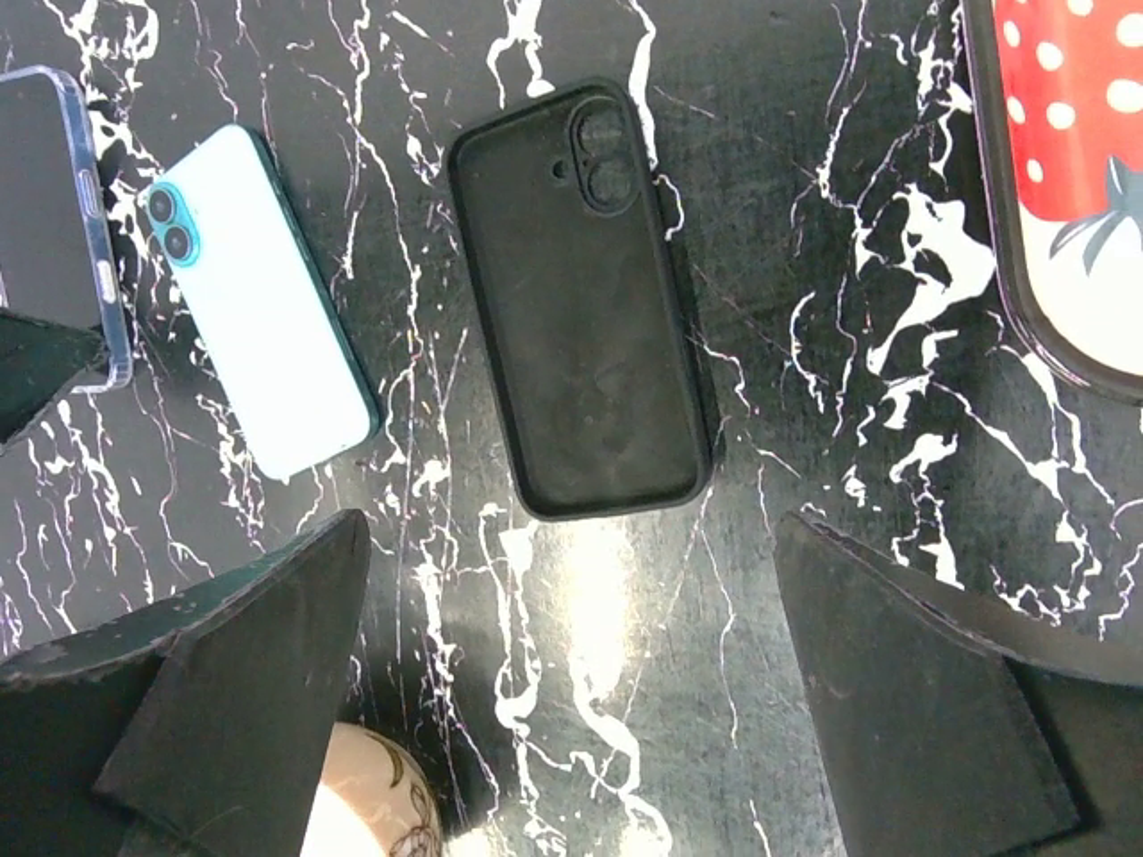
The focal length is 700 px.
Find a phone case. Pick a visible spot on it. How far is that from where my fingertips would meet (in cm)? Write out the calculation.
Where the fingertips would meet: pixel (570, 527), depth ≈ 14.9 cm
Phone case: pixel (554, 188), depth ≈ 25.6 cm
Forward = object depth − fingertip depth = 25.6 − 14.9 = 10.7 cm
Right of the fingertips ≈ -0.7 cm
Down from the fingertips ≈ -11.0 cm
Total distance = √(forward² + right² + down²) = √(10.7² + (-0.7)² + (-11.0)²) = 15.4 cm
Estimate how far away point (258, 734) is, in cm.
9.8
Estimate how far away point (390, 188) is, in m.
0.28
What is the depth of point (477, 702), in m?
0.31
